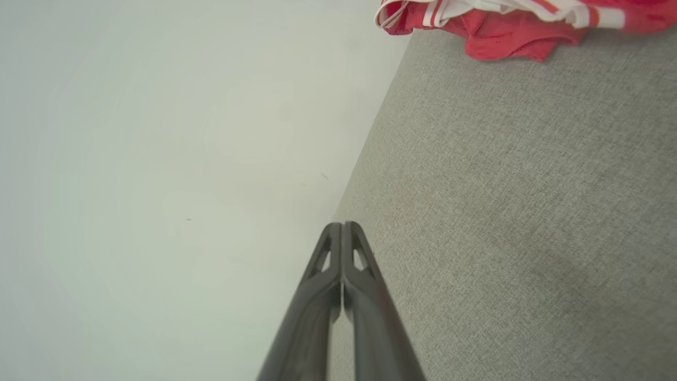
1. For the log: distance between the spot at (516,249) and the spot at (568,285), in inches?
1.4 in
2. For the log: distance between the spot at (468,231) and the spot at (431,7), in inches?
6.2 in
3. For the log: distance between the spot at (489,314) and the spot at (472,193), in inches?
3.3 in
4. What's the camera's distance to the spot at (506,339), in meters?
0.155 m
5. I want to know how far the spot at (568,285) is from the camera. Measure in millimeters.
136 mm
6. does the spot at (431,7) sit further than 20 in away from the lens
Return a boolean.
False
